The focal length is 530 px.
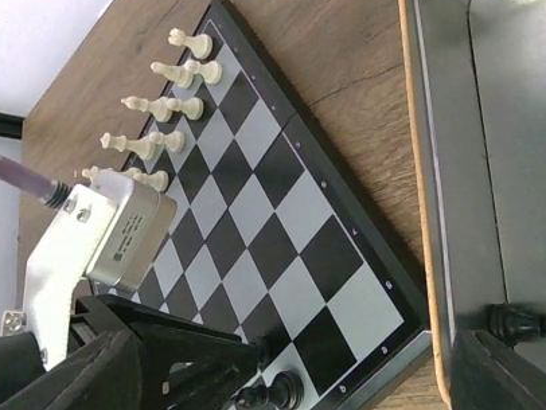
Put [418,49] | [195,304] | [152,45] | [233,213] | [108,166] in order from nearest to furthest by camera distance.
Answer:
[418,49] → [233,213] → [195,304] → [152,45] → [108,166]

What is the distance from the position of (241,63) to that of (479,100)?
0.17 metres

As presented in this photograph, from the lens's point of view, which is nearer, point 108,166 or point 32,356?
point 32,356

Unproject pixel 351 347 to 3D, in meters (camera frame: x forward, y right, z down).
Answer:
(0.245, 0.036, 0.066)

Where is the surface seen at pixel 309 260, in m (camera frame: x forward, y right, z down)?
(0.272, 0.019, 0.028)

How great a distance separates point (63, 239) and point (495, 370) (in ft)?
0.57

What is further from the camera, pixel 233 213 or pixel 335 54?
pixel 233 213

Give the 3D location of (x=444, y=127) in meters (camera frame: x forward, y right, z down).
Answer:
(0.188, 0.062, -0.028)

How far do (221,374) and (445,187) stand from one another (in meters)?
0.15

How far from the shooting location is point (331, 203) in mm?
264

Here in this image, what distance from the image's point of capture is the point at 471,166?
7.83 inches

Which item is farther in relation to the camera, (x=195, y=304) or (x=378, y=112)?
(x=195, y=304)

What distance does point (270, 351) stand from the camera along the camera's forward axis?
28.8 centimetres

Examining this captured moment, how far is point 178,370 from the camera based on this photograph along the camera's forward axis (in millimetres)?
263

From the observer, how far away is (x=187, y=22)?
1.417 feet

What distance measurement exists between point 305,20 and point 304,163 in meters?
0.10

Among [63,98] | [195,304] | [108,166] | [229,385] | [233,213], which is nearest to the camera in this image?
[229,385]

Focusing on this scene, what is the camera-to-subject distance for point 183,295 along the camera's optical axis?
14.22 inches

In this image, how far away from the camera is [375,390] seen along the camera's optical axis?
0.767ft

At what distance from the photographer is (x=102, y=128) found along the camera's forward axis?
0.55 meters

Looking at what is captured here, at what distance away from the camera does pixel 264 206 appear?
0.30 m

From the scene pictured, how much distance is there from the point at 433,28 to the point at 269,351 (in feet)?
0.60

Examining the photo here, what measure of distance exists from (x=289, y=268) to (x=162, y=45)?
0.28 meters
